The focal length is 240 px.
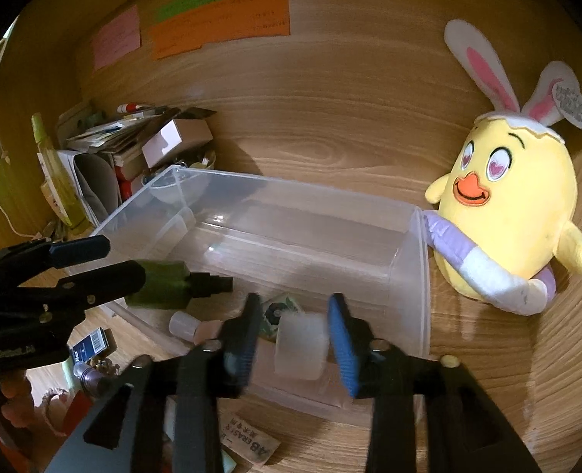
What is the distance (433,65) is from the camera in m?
0.169

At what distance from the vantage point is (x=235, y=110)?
0.277 meters

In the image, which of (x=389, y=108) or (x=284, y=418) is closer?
(x=284, y=418)

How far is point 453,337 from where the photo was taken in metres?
0.161

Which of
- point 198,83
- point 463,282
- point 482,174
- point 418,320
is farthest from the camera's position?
point 198,83

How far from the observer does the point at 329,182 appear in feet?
1.013

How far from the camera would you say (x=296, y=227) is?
23.3 cm

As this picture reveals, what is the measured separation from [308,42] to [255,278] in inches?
10.20

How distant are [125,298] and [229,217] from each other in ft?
0.475

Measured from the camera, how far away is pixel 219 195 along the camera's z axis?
9.39 inches

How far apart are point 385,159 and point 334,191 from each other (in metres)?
0.121

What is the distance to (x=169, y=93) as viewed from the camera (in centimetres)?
27.6

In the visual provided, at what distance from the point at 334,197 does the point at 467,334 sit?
7.00 inches

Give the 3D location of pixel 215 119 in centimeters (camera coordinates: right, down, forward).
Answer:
(-10.5, -16.3, 29.1)

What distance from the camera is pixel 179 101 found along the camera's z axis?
11.13 inches

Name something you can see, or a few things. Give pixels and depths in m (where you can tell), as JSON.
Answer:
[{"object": "green bottle", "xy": [158, 285], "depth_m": 0.156}, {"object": "eraser packet", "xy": [251, 441], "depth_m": 0.107}, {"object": "clear plastic bin", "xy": [416, 279]}, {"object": "small white bottle", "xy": [185, 325], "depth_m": 0.158}, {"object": "frosted white block", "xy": [302, 346]}]

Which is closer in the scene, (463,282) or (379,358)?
(379,358)

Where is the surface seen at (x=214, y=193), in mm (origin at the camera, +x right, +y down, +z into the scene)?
(-80, -46, 239)
